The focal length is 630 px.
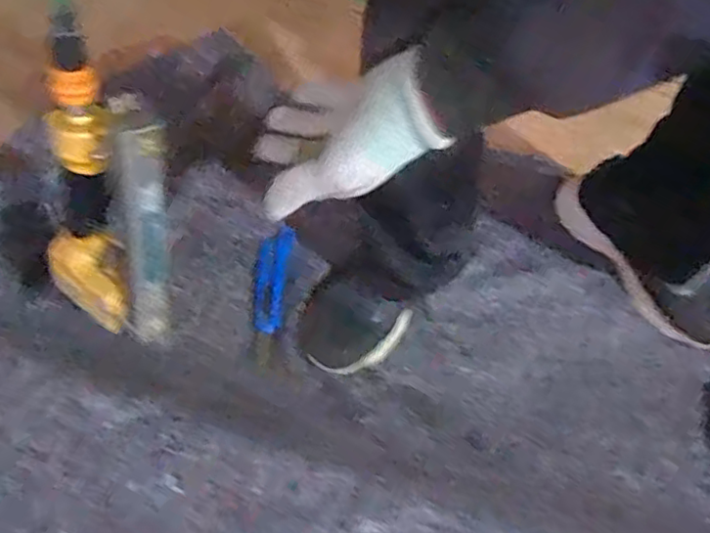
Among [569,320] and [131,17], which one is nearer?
[569,320]

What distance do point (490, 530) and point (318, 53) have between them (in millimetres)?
888

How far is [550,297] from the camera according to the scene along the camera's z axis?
2.773 ft

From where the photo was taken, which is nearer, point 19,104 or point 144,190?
point 144,190

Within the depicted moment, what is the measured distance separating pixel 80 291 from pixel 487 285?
1.746 ft

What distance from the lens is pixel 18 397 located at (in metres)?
0.511

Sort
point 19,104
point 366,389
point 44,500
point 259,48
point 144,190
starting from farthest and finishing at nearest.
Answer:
point 259,48, point 19,104, point 366,389, point 44,500, point 144,190

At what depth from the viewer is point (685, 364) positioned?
81.5 centimetres

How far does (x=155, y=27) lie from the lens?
1.248m

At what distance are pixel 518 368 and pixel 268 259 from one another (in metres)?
0.338

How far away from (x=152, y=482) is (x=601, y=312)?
1.963 ft

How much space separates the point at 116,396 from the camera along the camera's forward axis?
1.700ft

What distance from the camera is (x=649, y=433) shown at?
75.8 centimetres

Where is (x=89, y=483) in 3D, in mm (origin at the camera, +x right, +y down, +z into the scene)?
(-203, 165, 481)

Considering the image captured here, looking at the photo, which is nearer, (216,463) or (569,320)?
(216,463)

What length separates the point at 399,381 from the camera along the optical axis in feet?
2.459

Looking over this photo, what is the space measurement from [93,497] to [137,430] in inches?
2.22

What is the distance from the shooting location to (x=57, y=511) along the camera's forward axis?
1.537 ft

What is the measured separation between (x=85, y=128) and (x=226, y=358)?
0.389m

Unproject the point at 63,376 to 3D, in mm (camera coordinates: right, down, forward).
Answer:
(-246, 92, 525)

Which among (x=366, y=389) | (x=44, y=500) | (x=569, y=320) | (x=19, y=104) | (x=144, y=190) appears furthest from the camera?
(x=19, y=104)

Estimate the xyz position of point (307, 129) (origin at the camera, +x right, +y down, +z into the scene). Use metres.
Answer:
(-0.037, -0.106, 0.485)

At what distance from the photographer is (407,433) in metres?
0.682
